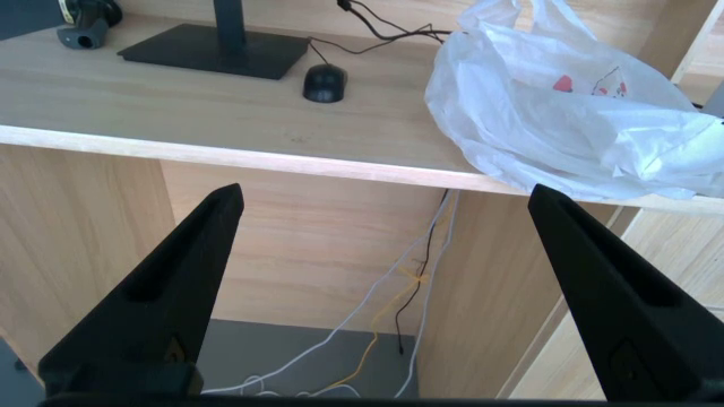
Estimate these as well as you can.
Query: closest to cam between point (250, 218) and point (662, 120)?
Result: Point (662, 120).
Query: What's the 3D distance point (662, 120) to point (584, 187) (mm)?
Result: 77 millimeters.
Query: Please report the distance between the lens and point (180, 137). [mm]
Result: 327 millimeters.
Query: What depth would a depth sensor at the camera report for point (318, 39) (mm)?
Result: 646 millimeters.
Query: What distance separates point (542, 55) from the camera (mm)?
Result: 469 millimeters.
Query: quick q: point (584, 187) under 400 millimeters from the cam? Write 1 for yes and 0 for no.
Result: 1
